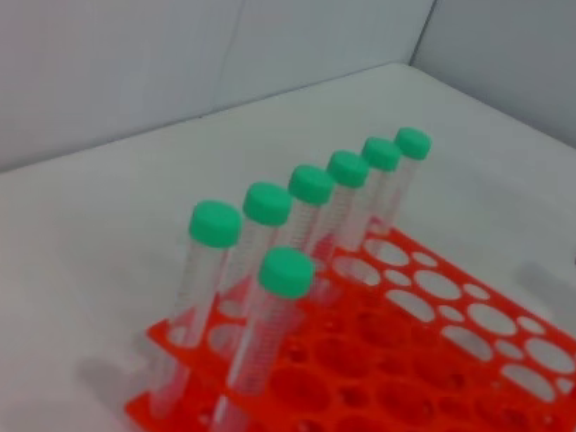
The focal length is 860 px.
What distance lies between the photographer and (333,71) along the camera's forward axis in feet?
2.835

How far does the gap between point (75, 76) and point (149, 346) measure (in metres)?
0.204

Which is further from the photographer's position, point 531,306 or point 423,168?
point 423,168

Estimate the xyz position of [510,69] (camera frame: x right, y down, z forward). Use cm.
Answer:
(24.8, -16.3, 95.6)

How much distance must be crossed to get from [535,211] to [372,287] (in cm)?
33.7

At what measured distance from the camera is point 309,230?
0.422m

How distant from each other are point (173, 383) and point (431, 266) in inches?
7.24

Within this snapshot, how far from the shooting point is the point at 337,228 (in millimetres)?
457

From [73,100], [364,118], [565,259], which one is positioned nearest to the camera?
[73,100]

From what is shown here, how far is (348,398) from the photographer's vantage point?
1.289 feet

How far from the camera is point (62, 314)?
45.0 centimetres

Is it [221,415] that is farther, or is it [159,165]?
[159,165]

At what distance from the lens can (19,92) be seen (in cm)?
52.6

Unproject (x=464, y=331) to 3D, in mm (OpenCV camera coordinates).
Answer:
(109, 72, 532)

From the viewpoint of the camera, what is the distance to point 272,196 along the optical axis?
0.377 m

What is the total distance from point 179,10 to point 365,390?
33.3 cm

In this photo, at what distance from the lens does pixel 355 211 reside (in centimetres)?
47.8

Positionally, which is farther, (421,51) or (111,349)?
(421,51)

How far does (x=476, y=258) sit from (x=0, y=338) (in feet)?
1.194

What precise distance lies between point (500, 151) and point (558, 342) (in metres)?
0.410

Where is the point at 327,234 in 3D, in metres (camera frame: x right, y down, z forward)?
(0.021, 0.010, 0.458)

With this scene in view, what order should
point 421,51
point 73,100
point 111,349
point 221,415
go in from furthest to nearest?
point 421,51 → point 73,100 → point 111,349 → point 221,415

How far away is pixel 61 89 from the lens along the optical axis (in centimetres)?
55.5
